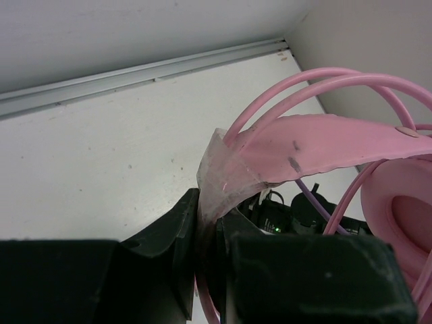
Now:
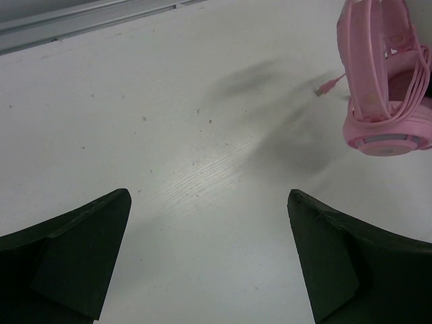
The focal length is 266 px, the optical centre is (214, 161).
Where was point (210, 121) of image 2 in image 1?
[181, 168]
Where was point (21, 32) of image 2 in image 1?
[32, 98]
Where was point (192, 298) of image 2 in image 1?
hidden
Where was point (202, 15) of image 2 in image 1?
[175, 87]
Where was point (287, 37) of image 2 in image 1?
[239, 104]
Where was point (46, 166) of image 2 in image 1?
[49, 205]
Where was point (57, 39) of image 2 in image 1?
[60, 103]
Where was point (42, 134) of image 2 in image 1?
[47, 179]
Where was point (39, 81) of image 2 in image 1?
[46, 137]
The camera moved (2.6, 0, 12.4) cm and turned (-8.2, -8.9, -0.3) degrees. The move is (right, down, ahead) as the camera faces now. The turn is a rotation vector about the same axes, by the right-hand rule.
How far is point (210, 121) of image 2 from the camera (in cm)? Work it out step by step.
Same point in image 1: (181, 168)
Lens distortion: small
Corrected for the turn = (181, 168) rotated by (8.2, 8.9, 0.3) degrees = (223, 130)
Parallax in x = 223 − 210 = 13 px
Pixels from centre = 223 − 214 = 9 px
Depth = (focal length × move right − pixels from centre × move ahead) / parallax = (266 × 2.6 − 9 × 12.4) / 13 = (691.6 − 111.6) / 13 = 580 / 13 = 44.6 cm
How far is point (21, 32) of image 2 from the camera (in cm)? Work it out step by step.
Same point in image 1: (32, 98)
Lens distortion: small
Corrected for the turn = (32, 98) rotated by (8.2, 8.9, 0.3) degrees = (81, 63)
Parallax in x = 81 − 21 = 60 px
Pixels from centre = 81 − 214 = -133 px
Depth = (focal length × move right − pixels from centre × move ahead) / parallax = (266 × 2.6 − (-133) × 12.4) / 60 = (691.6 − (-1649.2)) / 60 = 2340.8 / 60 = 39.0 cm
